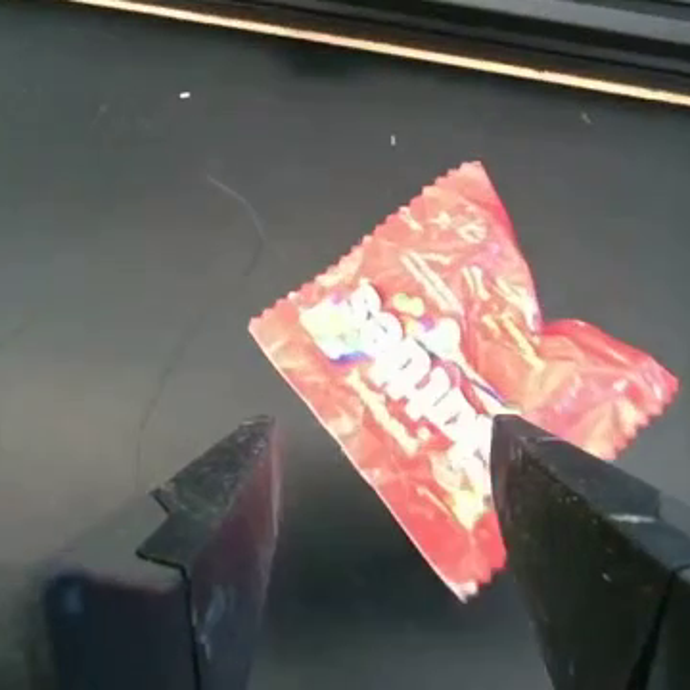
### For this frame, decide whether the end effector is aligned with the red candy packet near (462, 374) to within 1 cm. (yes/no)
no

### Project the fingertip-to-red candy packet near (462, 374) vector onto the approach axis: how long is it, in cm? Reply in plain English.
About 5 cm.

